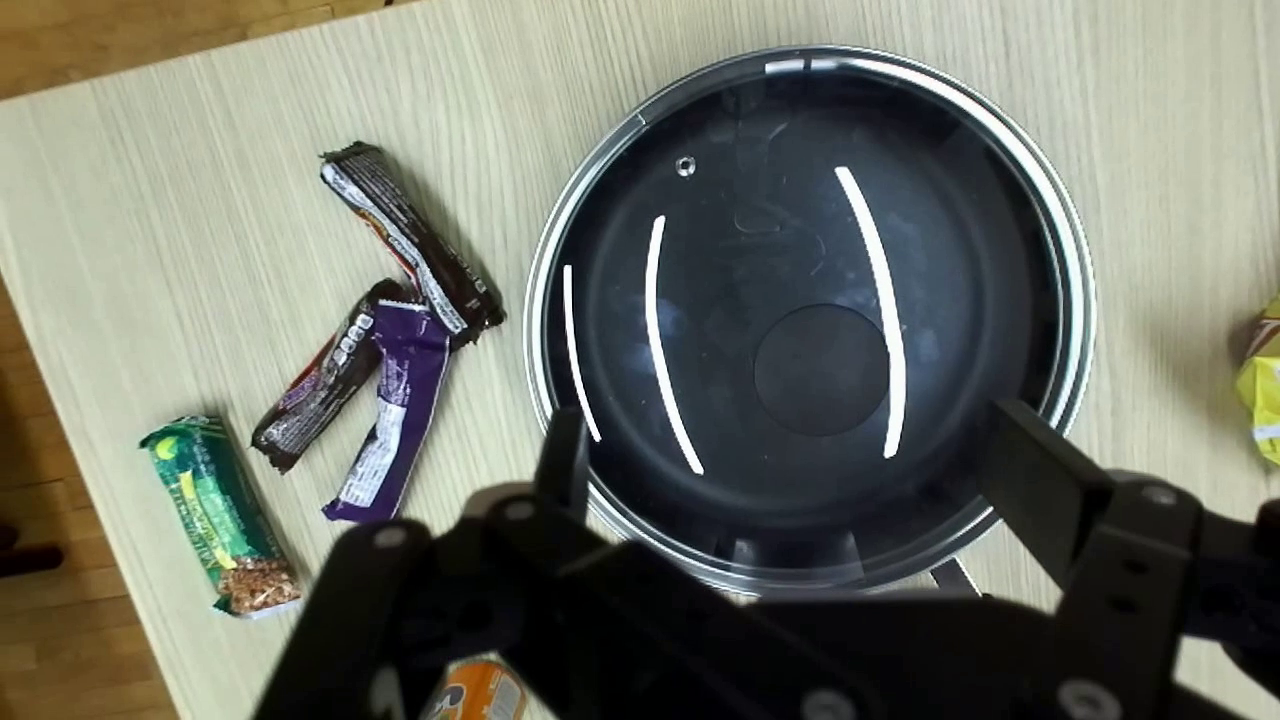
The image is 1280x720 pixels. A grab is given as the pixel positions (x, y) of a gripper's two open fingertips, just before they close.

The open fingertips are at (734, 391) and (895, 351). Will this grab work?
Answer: Yes

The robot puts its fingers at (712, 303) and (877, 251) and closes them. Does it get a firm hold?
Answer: No

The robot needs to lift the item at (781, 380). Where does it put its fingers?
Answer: [[742, 409], [887, 310]]

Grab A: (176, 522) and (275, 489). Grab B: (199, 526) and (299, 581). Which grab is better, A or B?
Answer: A

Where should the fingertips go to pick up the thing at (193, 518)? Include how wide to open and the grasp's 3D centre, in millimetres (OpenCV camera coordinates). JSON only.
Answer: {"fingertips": [[175, 526], [286, 500]], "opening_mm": 77, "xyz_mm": [-263, 102, 461]}

